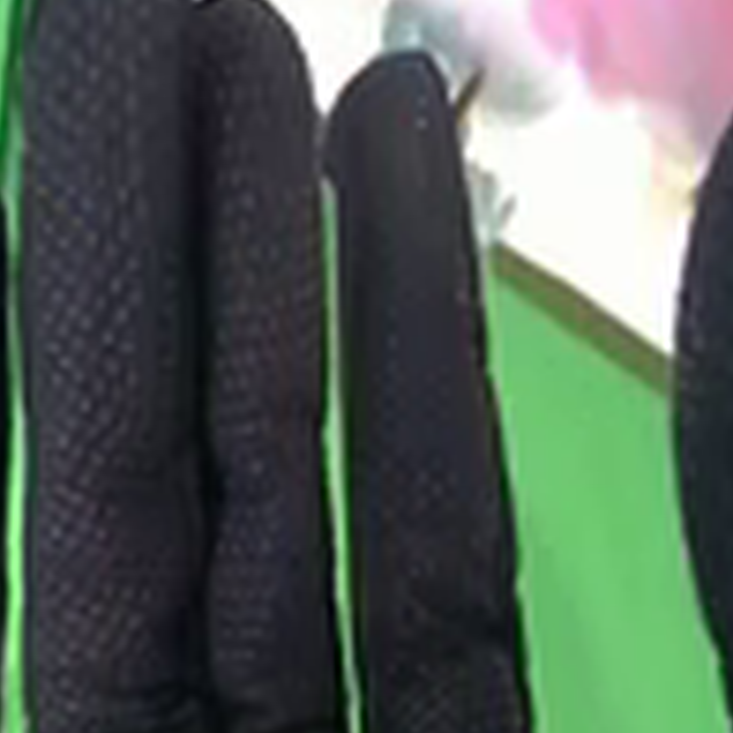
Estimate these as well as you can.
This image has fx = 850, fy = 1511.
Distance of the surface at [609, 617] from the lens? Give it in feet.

About 4.2 feet.

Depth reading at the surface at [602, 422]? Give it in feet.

4.1 feet or so.

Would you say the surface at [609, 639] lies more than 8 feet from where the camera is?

No.

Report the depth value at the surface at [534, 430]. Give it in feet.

Its depth is about 4.1 feet.

